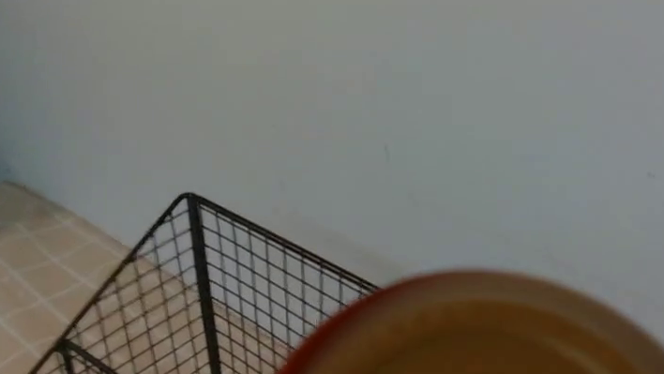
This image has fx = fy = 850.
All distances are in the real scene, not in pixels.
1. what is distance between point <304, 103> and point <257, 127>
My estimate is 0.060 m.
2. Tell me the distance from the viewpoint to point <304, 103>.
Maybe 0.578 m.
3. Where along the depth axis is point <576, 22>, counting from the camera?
Point <576, 22> sits about 0.405 m away.
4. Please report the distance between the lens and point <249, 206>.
That's 0.677 m.
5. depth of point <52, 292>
The depth is 0.826 m.
